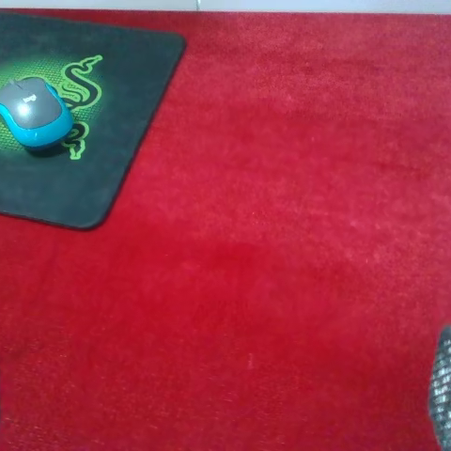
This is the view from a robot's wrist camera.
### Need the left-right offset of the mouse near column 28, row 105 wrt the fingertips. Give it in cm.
14.6 cm to the left

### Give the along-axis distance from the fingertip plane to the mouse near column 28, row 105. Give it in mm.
407 mm

